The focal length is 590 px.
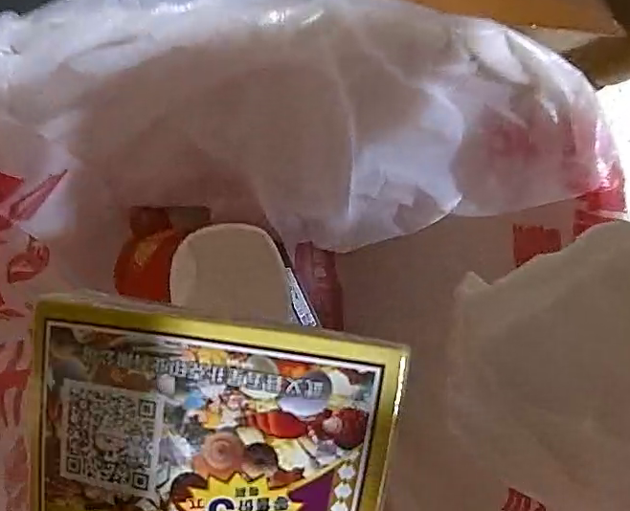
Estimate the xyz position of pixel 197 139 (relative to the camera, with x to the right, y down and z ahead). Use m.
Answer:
(-0.040, -0.042, 0.202)

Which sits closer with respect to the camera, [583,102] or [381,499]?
[381,499]

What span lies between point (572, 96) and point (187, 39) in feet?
0.391

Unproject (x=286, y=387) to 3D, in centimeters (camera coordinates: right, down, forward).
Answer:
(-0.4, 1.8, 8.0)

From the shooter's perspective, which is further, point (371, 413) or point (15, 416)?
point (15, 416)

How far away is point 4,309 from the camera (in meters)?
0.167

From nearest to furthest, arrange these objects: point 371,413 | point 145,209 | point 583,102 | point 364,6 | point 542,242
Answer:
point 371,413, point 364,6, point 583,102, point 542,242, point 145,209

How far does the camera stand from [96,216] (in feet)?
0.780

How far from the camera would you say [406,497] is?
0.824 ft

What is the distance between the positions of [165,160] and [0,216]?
2.77 inches

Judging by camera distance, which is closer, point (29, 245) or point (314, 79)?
point (314, 79)

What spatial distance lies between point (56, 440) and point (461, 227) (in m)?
0.193

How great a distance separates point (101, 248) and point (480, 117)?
0.546 feet

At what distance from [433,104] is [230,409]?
0.480 feet

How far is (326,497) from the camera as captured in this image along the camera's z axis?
7.9 cm

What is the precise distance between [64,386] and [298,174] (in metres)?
0.162

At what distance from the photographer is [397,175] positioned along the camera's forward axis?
0.234m

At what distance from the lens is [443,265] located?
0.829ft

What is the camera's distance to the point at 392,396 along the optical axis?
8.0 centimetres

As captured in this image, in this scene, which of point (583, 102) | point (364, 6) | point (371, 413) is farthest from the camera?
point (583, 102)

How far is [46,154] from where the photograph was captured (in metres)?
0.170

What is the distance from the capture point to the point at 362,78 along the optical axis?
0.170 meters

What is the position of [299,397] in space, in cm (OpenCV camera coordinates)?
(-0.2, 2.0, 8.0)
